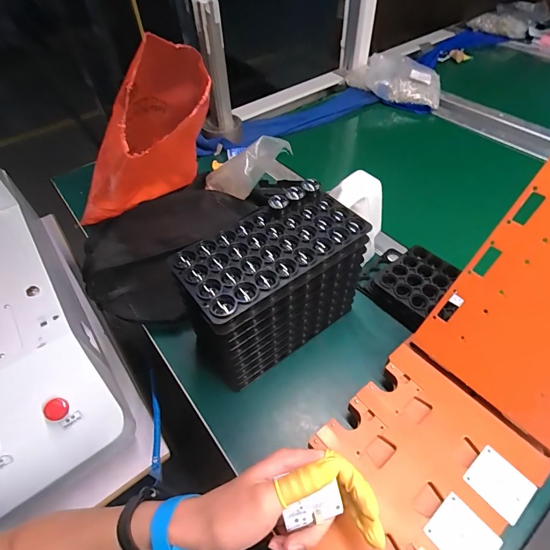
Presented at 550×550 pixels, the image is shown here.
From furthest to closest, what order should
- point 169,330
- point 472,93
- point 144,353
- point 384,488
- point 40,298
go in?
1. point 472,93
2. point 144,353
3. point 40,298
4. point 169,330
5. point 384,488

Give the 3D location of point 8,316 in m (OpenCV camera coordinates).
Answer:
(-0.400, 0.062, 0.522)

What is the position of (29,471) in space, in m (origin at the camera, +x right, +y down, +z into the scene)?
(-0.333, 0.267, 0.472)

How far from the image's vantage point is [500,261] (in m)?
0.344

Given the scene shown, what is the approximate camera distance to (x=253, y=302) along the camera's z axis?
1.025ft

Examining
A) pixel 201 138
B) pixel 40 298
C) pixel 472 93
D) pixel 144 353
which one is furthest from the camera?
pixel 472 93

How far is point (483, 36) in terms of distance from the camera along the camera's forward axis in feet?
3.540

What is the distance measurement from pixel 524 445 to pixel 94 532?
40.8 centimetres

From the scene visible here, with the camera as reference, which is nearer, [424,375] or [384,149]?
[424,375]

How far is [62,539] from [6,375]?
246 mm

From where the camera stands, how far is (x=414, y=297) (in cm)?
44.7

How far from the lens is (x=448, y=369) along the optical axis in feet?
1.243

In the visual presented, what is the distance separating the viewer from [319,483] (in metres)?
0.254

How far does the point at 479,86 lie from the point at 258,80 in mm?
720

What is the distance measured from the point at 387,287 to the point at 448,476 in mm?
221

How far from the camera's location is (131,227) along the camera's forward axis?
1.818 ft

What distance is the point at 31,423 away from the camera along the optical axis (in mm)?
473

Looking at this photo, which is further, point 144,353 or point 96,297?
point 144,353

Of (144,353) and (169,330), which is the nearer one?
(169,330)

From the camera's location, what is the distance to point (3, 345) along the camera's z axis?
48.5cm

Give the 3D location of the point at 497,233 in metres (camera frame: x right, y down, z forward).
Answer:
(0.222, -0.041, 0.347)

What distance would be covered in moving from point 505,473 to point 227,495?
0.256 m

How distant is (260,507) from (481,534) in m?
0.198
